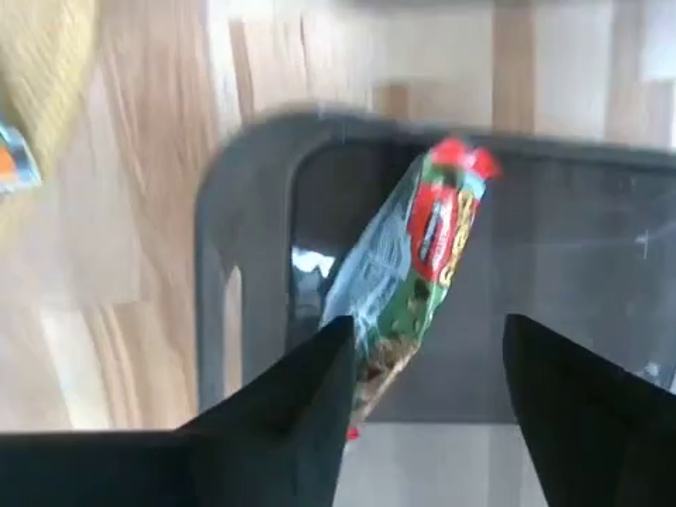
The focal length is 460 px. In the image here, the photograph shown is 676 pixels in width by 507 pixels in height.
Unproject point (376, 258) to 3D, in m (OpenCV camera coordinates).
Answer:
(0.014, 0.002, 0.158)

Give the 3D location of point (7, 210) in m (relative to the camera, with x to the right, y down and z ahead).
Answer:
(-0.118, -0.015, 0.174)

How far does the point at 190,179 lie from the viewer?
0.564ft

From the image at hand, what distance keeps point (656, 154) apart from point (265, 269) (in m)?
0.159

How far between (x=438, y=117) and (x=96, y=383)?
0.173 meters

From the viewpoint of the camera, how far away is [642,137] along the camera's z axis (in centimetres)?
16.5

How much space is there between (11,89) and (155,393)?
123mm

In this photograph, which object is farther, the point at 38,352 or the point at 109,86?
the point at 38,352

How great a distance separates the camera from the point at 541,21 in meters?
0.155

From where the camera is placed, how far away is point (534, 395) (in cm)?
8.3

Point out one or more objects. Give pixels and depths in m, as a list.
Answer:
- red-and-green bar (414,268): 0.147 m

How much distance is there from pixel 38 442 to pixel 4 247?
0.563 ft

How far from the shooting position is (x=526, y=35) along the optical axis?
157 millimetres

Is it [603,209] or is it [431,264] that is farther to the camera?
[603,209]

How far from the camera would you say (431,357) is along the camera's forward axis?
191mm

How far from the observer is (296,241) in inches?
7.03

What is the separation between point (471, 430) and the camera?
20.0 cm

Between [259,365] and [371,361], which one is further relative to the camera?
[259,365]
